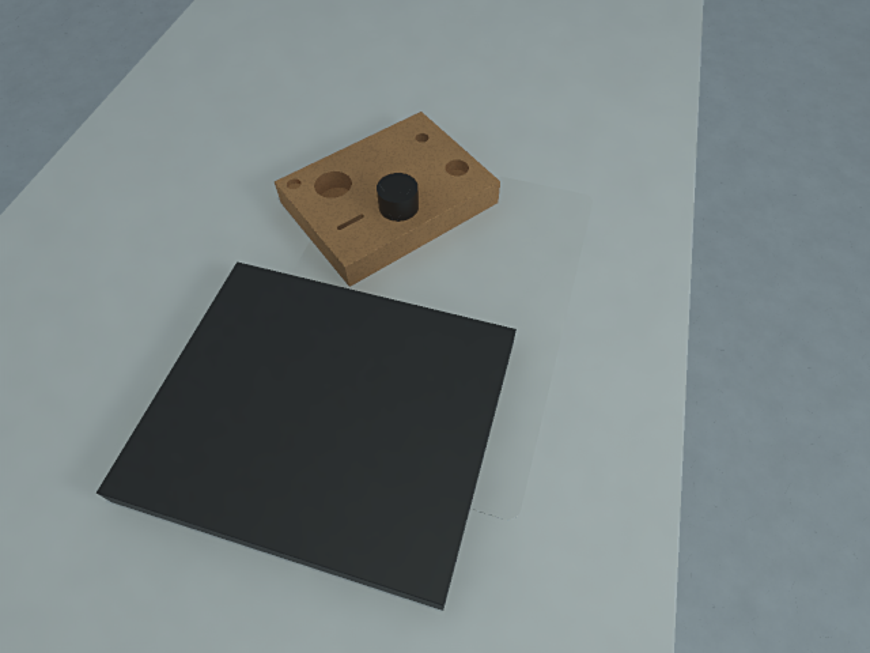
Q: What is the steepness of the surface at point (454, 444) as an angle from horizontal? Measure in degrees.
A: 0
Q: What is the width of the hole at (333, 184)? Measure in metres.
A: 0.037
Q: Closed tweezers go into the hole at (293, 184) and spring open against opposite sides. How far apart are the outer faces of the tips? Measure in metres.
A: 0.014
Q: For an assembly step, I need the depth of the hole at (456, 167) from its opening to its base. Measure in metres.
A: 0.013
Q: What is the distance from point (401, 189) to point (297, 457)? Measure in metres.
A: 0.252
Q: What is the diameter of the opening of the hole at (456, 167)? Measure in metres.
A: 0.023
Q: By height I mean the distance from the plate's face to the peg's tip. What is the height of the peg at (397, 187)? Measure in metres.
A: 0.024
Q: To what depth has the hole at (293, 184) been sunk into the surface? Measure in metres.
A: 0.006
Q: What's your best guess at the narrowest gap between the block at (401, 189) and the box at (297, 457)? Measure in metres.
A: 0.017
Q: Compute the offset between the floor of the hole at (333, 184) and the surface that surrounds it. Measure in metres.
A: 0.022
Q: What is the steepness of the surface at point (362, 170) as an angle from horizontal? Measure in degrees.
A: 0
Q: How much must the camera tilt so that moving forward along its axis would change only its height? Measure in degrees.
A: 33
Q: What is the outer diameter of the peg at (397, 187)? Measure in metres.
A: 0.038
